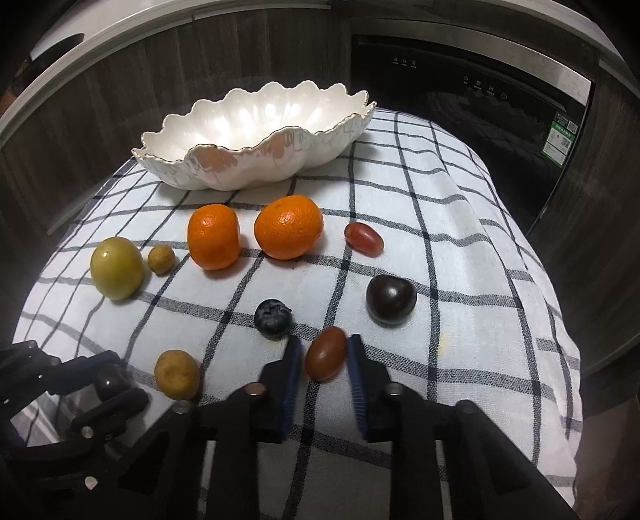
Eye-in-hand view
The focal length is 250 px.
Which one's nearer, the point at (389, 146) or the point at (425, 379)?
The point at (425, 379).
Q: distance between the reddish-brown grape tomato at pixel (326, 353) and the blueberry at pixel (273, 318)?
1.4 in.
Distance of the blueberry at pixel (273, 318) from the lens?
5.0 in.
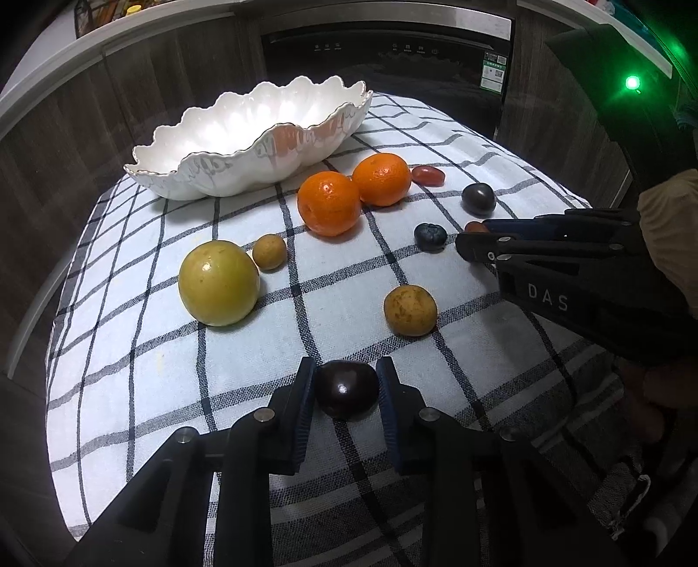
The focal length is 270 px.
Which one's nearer, the dark plum at pixel (347, 389) or the checked cloth at pixel (131, 371)?
The dark plum.
Q: distance between the yellow-green fruit at pixel (218, 282) and the checked cloth at pixel (131, 371)?
3.8 in.
Distance of the point at (292, 348) from the lens?
5.4 in.
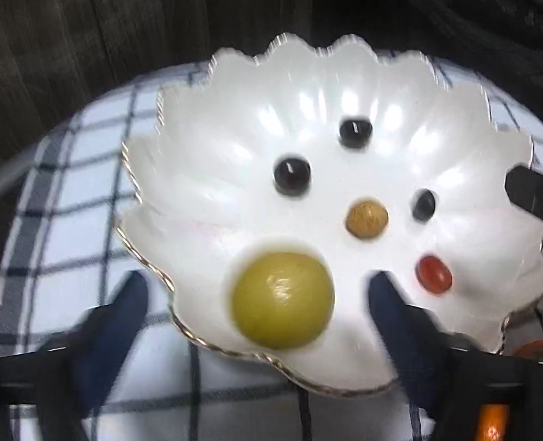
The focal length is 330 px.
Which one's nearer, the blueberry at pixel (423, 204) or the white scalloped bowl at pixel (316, 100)?
The blueberry.
Q: distance between the red grape tomato at pixel (434, 275) and the point at (427, 257)?
0.5 in.
Distance of the point at (530, 142) from the lens?
7.5 in.
